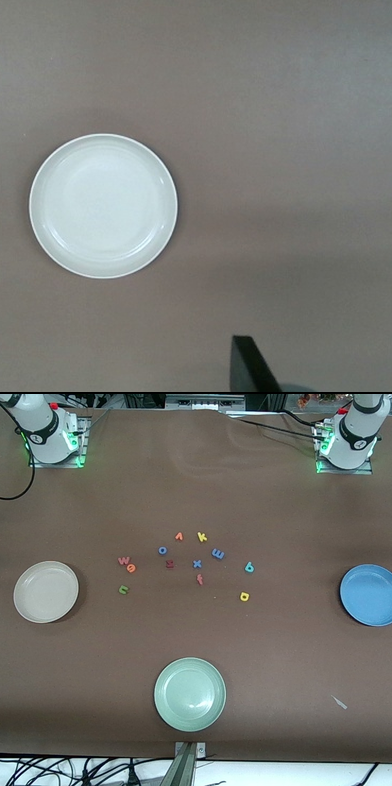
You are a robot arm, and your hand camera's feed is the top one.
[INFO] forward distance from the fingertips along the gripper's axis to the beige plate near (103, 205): 41 centimeters
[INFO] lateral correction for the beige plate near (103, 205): left
